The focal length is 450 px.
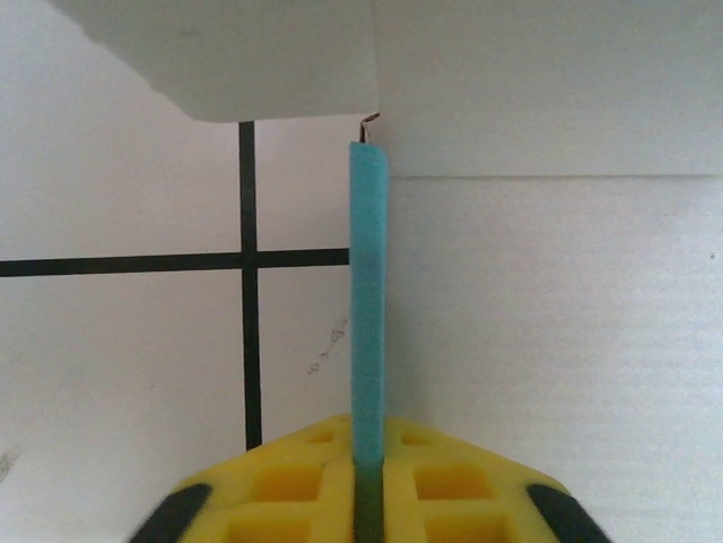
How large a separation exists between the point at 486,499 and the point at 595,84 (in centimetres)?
9.6

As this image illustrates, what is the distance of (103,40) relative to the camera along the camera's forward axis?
0.362ft

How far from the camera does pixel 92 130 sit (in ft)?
0.360

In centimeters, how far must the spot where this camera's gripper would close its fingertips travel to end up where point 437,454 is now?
2.4

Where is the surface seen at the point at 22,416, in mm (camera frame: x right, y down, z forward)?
(-82, 35, 107)

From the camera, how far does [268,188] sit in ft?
0.352

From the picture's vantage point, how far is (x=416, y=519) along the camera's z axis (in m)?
0.056

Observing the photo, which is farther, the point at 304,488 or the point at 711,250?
the point at 711,250

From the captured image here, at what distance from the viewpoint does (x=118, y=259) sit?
0.355ft

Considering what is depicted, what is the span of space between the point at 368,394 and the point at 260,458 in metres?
0.020

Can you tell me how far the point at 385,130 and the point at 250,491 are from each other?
0.265ft

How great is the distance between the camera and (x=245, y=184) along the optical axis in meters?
0.108

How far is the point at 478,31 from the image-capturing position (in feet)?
0.345

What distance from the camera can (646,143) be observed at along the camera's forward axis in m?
0.104

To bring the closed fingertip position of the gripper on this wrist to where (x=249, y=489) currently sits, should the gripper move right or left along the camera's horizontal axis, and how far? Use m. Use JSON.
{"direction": "left", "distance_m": 0.018}

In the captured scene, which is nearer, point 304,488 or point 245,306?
point 304,488

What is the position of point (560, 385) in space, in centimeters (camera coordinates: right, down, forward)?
(4.7, 2.6, 10.3)

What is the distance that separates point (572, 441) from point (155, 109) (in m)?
0.127

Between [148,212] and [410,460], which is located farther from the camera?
[148,212]

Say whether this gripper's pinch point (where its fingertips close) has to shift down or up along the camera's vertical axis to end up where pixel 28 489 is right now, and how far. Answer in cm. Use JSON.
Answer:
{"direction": "down", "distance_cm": 1.7}

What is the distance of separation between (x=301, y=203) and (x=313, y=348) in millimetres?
35

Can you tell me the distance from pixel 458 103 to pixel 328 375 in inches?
2.79

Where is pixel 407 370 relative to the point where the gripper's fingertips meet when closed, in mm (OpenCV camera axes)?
(10, -12, 11)

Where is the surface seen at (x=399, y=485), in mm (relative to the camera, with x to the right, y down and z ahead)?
(6, 30, 64)

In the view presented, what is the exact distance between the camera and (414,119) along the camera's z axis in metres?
0.106
